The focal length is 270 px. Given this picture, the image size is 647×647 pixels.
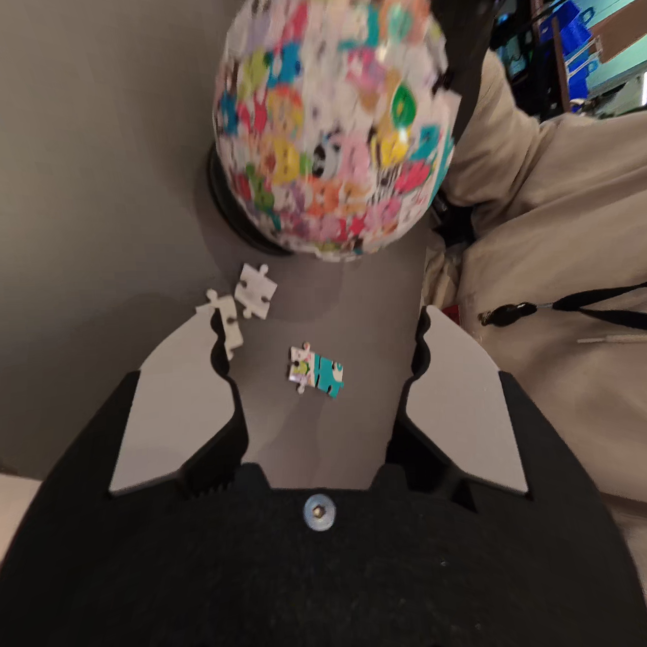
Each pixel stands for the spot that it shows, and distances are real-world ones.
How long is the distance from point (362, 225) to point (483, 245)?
0.393m

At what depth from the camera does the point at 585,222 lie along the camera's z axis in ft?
1.151

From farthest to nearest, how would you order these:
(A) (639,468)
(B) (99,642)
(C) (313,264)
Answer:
(A) (639,468)
(C) (313,264)
(B) (99,642)

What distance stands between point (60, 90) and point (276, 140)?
0.361 feet

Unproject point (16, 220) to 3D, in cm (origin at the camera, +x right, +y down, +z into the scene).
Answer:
(-12.6, -4.2, 11.1)

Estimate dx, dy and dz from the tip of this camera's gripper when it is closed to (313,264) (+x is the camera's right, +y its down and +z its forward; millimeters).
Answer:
(-7, -41, 88)

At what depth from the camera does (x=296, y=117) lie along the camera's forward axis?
0.101m

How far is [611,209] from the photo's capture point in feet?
1.113

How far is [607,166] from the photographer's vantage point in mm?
367

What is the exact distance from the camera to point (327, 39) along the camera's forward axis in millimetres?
92

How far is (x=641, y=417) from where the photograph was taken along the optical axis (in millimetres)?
283

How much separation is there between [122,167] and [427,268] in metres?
0.451

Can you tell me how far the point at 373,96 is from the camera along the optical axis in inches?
3.80

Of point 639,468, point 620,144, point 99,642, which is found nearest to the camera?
point 99,642

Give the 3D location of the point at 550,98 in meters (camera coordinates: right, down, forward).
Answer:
(1.443, -1.430, 1.728)

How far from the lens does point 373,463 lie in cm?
26.2

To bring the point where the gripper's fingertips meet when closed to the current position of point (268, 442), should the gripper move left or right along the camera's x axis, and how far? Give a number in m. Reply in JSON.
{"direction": "left", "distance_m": 0.036}

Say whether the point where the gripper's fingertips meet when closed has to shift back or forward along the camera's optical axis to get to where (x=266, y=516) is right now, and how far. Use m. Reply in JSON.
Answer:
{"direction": "back", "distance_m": 0.095}

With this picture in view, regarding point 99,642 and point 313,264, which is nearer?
point 99,642

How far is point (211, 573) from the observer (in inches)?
1.65

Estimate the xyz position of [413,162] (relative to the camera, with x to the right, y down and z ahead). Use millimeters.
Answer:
(37, -67, 113)

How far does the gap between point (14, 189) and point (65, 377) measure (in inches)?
3.15

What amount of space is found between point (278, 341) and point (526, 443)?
157 millimetres

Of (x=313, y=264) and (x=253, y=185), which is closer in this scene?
(x=253, y=185)

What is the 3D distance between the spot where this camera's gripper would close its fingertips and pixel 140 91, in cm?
15.4

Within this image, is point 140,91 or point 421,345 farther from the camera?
point 140,91

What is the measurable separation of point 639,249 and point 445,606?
0.462 m
